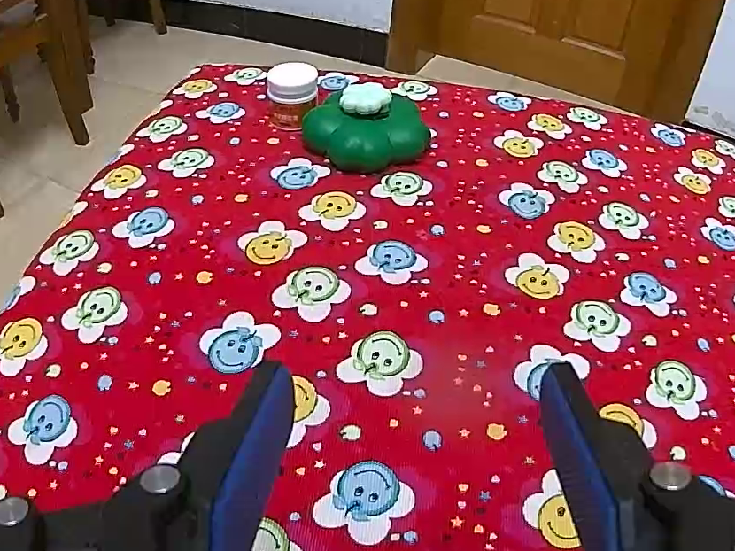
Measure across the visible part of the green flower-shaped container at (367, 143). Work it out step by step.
Physical size: about 9.4 cm
Edges: (302, 130), (429, 135)
Size in pixels = sqrt((429 - 302)^2 + (135 - 130)^2) = 127 px
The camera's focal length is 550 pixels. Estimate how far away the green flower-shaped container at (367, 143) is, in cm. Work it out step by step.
Distance = focal length * physical size / size in pixels = 550 * 9.4 / 127 = 40.7 cm
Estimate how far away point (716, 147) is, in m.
0.491
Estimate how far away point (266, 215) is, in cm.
33.6
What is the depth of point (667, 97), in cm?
151.3
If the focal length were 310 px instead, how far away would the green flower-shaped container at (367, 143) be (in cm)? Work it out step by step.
Distance = focal length * physical size / size in pixels = 310 * 9.4 / 127 = 22.9 cm
